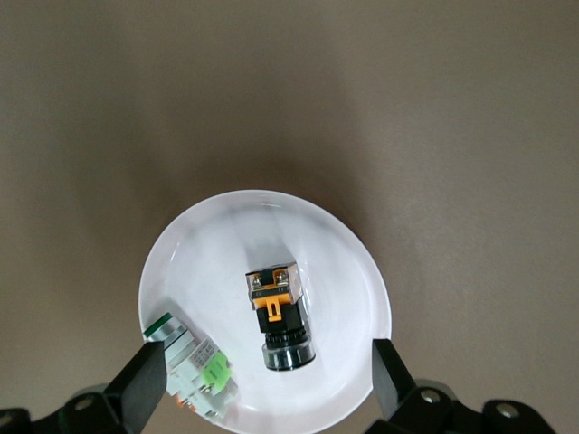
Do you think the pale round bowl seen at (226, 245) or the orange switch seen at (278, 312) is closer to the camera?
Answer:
orange switch
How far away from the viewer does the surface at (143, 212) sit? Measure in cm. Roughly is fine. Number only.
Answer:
27
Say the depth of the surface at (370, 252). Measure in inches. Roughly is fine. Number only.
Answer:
10
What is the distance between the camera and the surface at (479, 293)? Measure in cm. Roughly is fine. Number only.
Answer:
24
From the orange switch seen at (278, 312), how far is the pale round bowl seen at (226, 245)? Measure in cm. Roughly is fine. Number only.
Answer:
7
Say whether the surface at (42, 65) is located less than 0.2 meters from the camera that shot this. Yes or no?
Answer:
No
